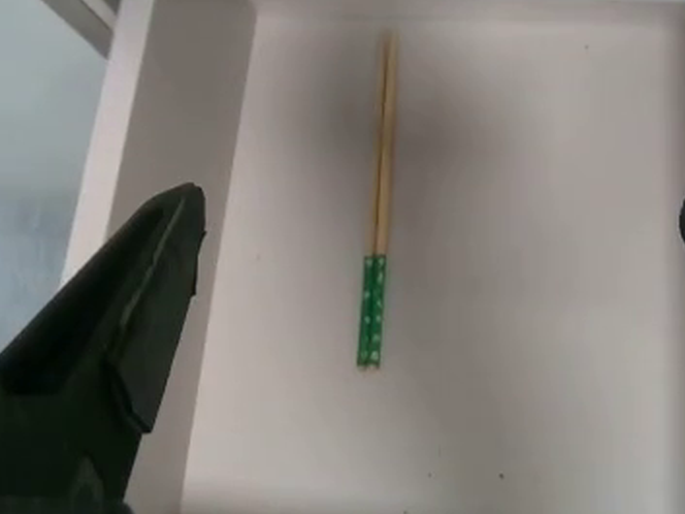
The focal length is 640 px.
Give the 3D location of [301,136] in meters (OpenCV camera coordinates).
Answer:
(-0.028, -0.086, 0.452)

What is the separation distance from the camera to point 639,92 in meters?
0.423

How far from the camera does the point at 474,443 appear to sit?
15.44 inches

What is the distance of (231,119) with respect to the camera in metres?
0.440

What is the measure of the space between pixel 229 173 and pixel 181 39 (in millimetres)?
106

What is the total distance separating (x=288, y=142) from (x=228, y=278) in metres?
0.104

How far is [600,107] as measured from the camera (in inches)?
16.77

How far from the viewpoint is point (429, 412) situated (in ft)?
1.314

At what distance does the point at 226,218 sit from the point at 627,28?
31.8cm

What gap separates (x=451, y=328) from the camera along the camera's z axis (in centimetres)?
40.9

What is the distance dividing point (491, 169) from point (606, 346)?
0.139m

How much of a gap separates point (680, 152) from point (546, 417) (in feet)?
0.660

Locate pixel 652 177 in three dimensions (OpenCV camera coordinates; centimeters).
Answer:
(21.0, -5.4, 40.9)

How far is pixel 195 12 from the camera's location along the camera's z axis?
372 millimetres

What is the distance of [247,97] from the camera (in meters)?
0.458

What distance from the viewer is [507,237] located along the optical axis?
41.7 centimetres

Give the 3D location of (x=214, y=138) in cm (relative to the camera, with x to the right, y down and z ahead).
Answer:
(-8.2, -7.7, 41.5)

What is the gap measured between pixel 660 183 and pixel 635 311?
90mm
